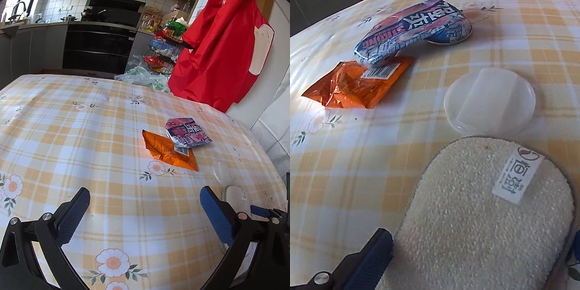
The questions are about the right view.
From the viewpoint of this photo, the point at <430, 123> is 6 inches away.
From the viewpoint of this photo, the point at <406, 225> is 4 inches away.
From the viewpoint of this photo, the point at <408, 242> is 4 inches away.
From the viewpoint of this photo, the point at <419, 253> is 4 inches away.
From the viewpoint of this photo, the point at <376, 156> is 6 inches away.
From the viewpoint of this photo, the point at <510, 179> is 4 inches away.
Relative to the camera, the point at <414, 18> sits at a depth of 9 inches.
